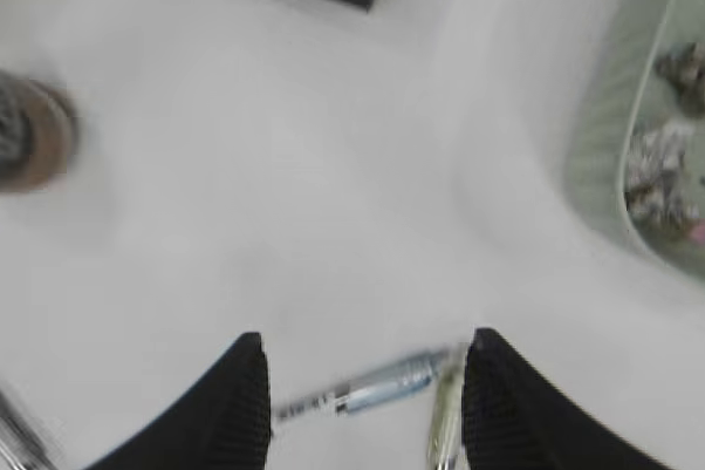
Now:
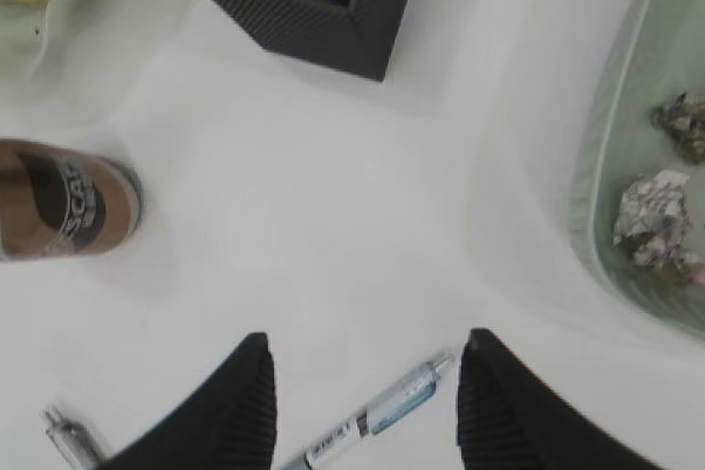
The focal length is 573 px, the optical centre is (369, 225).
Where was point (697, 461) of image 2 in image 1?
[678, 422]
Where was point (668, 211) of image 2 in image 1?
[666, 164]
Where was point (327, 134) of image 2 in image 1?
[303, 65]
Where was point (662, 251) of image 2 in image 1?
[660, 205]
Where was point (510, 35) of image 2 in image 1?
out of view
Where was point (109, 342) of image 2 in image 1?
[39, 299]
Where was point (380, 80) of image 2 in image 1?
[368, 9]
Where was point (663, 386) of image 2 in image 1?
[649, 347]
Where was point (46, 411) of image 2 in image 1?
out of view
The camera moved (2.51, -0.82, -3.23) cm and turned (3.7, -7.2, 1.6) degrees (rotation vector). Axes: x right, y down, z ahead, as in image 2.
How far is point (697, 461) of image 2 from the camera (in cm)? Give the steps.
Match in image 1: (678, 422)
Lens distortion: small
With the camera's turn undone = (678, 422) rotated by (-3.7, 7.2, -1.6) degrees = (795, 472)
Disparity in x = 795 - 697 = 98 px
Pixels from centre = 795 - 369 = 426 px
Depth = (focal length × move right - pixels from centre × move ahead) / disparity = (573 × 2.51 - 426 × (-3.23)) / 98 = (1438.23 - (-1375.98)) / 98 = 2814.21 / 98 = 28.7 cm
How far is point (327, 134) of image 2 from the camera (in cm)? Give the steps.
Match in image 1: (303, 65)
Lens distortion: small
With the camera's turn undone = (303, 65) rotated by (-3.7, 7.2, -1.6) degrees = (372, 106)
Disparity in x = 372 - 327 = 45 px
Pixels from centre = 372 - 369 = 3 px
Depth = (focal length × move right - pixels from centre × move ahead) / disparity = (573 × 2.51 - 3 × (-3.23)) / 45 = (1438.23 - (-9.69)) / 45 = 1447.92 / 45 = 32.2 cm
